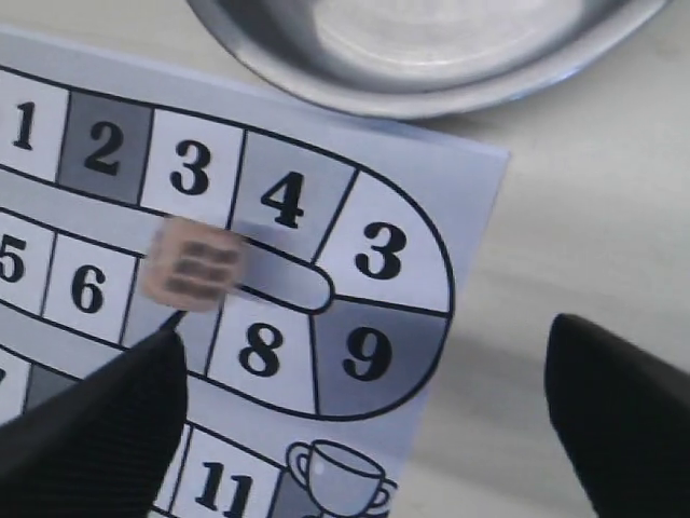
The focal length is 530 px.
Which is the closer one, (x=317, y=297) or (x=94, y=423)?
(x=94, y=423)

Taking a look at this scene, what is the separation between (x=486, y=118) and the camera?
0.622ft

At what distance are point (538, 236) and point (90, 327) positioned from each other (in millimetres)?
204

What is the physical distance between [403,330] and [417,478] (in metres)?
0.059

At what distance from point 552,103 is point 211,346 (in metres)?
0.167

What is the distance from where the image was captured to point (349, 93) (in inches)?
6.34

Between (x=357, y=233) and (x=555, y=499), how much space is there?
121 mm

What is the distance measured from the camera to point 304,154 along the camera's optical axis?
0.210 meters

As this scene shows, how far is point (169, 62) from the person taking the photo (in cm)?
22.6

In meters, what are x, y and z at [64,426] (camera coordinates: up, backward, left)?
(-0.026, -0.074, 0.039)

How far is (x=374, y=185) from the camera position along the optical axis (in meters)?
0.204

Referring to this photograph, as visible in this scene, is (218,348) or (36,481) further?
(218,348)

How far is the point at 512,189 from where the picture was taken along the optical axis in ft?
0.621

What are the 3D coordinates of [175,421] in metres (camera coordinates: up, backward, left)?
(-0.035, -0.103, 0.033)

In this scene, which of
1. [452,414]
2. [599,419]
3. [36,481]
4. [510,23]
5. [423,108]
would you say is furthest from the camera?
[452,414]

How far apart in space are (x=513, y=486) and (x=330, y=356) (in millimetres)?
83

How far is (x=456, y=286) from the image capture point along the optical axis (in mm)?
199

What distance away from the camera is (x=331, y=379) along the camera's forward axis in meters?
0.218

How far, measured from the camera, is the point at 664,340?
0.180 meters

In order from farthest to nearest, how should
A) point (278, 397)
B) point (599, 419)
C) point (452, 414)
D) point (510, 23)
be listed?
1. point (278, 397)
2. point (452, 414)
3. point (510, 23)
4. point (599, 419)

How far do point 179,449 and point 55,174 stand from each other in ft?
0.635

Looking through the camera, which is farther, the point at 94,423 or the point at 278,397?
the point at 278,397

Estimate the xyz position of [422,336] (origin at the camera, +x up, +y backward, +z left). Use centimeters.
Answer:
(-3.8, -20.5, -3.0)
